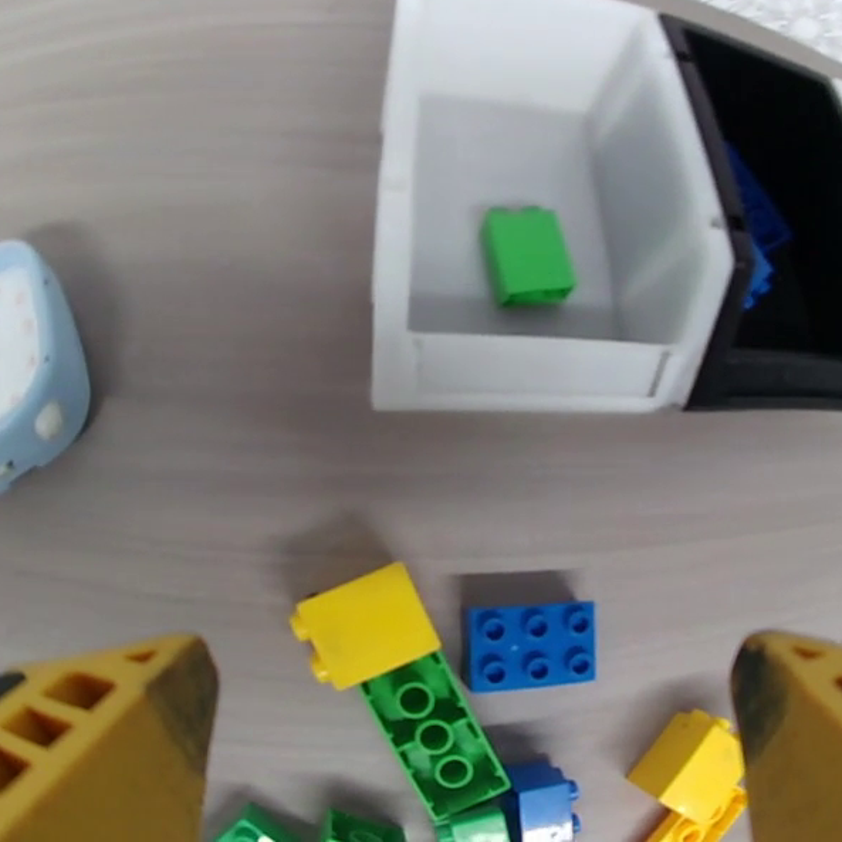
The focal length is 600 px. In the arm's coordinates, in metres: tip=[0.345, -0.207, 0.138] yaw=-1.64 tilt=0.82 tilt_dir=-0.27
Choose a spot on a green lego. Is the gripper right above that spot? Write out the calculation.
Green lego: pixel (416, 702)
Spot straight below the gripper: (403, 633)
Gap right in the image ≈ 0.006 m
Gap up in the image ≈ -0.027 m
Image right, in the arm's axes = (cos(yaw), sin(yaw)) = (cos(-1.64), sin(-1.64)) = (-0.069, -0.998)
Image up, in the arm's axes = (-sin(yaw), cos(yaw)) = (0.998, -0.069)
Move = gap right · image right + gap up · image up = 0.006 · (-0.069, -0.998) + (-0.027) · (0.998, -0.069) = (-0.027, -0.004) m
Goal = tip + move = (0.345, -0.207) + (-0.027, -0.004) = (0.318, -0.211) m
Length of the move = √((-0.027)² + (-0.004)²) = 0.027 m
Lined up (within 0.02 m)? 0.027 ≥ 0.02, so no
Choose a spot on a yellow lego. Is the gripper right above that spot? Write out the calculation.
Yellow lego: pixel (369, 628)
Spot straight below the gripper: (403, 633)
Gap right in the image ≈ -0.011 m
Gap up in the image ≈ 0.001 m
Image right, in the arm's axes = (cos(yaw), sin(yaw)) = (cos(-1.64), sin(-1.64)) = (-0.069, -0.998)
Image up, in the arm's axes = (-sin(yaw), cos(yaw)) = (0.998, -0.069)
Move = gap right · image right + gap up · image up = -0.011 · (-0.069, -0.998) + 0.001 · (0.998, -0.069) = (0.002, 0.011) m
Goal = tip + move = (0.345, -0.207) + (0.002, 0.011) = (0.347, -0.196) m
Length of the move = √(0.002² + 0.011²) = 0.011 m
Lined up (within 0.02 m)? 0.011 < 0.02, so yes
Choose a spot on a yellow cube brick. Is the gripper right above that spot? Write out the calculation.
Yellow cube brick: pixel (692, 768)
Spot straight below the gripper: (403, 633)
Gap right in the image ≈ 0.111 m
Gap up in the image ≈ -0.065 m
Image right, in the arm's axes = (cos(yaw), sin(yaw)) = (cos(-1.64), sin(-1.64)) = (-0.069, -0.998)
Image up, in the arm's axes = (-sin(yaw), cos(yaw)) = (0.998, -0.069)
Move = gap right · image right + gap up · image up = 0.111 · (-0.069, -0.998) + (-0.065) · (0.998, -0.069) = (-0.073, -0.106) m
Goal = tip + move = (0.345, -0.207) + (-0.073, -0.106) = (0.272, -0.313) m
Length of the move = √((-0.073)² + (-0.106)²) = 0.129 m
Lined up (within 0.02 m)? 0.129 ≥ 0.02, so no
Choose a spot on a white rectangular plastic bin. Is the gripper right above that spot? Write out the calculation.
White rectangular plastic bin: pixel (534, 94)
Spot straight below the gripper: (403, 633)
Gap right in the image ≈ 0.058 m
Gap up in the image ≈ 0.248 m
Image right, in the arm's axes = (cos(yaw), sin(yaw)) = (cos(-1.64), sin(-1.64)) = (-0.069, -0.998)
Image up, in the arm's axes = (-sin(yaw), cos(yaw)) = (0.998, -0.069)
Move = gap right · image right + gap up · image up = 0.058 · (-0.069, -0.998) + 0.248 · (0.998, -0.069) = (0.244, -0.075) m
Goal = tip + move = (0.345, -0.207) + (0.244, -0.075) = (0.589, -0.282) m
Length of the move = √(0.244² + (-0.075)²) = 0.255 m
Lined up (within 0.02 m)? 0.255 ≥ 0.02, so no
